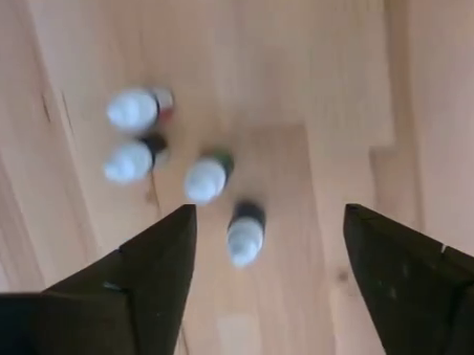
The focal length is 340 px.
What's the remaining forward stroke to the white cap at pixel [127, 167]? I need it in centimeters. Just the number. 4.3
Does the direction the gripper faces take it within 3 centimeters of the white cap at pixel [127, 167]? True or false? False
